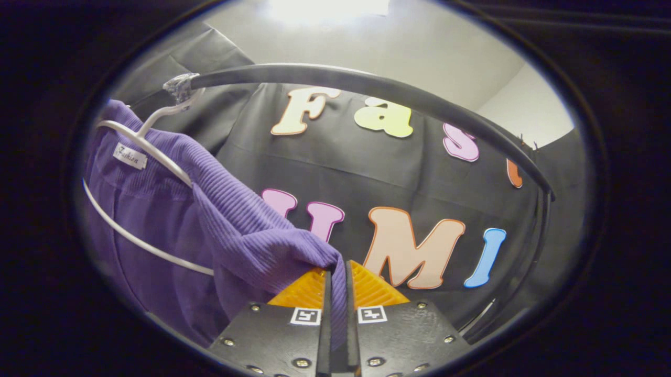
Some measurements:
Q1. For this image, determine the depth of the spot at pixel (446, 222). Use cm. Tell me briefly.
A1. The spot at pixel (446, 222) is at a depth of 43.8 centimetres.

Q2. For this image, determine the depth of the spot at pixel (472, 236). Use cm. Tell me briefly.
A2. The spot at pixel (472, 236) is at a depth of 42.1 centimetres.

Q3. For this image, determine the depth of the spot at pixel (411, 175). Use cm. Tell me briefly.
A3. The spot at pixel (411, 175) is at a depth of 48.9 centimetres.

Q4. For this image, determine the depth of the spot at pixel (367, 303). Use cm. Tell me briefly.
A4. The spot at pixel (367, 303) is at a depth of 7.5 centimetres.

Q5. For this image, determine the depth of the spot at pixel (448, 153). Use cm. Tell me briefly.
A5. The spot at pixel (448, 153) is at a depth of 52.4 centimetres.

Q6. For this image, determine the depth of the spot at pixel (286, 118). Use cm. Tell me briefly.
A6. The spot at pixel (286, 118) is at a depth of 61.1 centimetres.

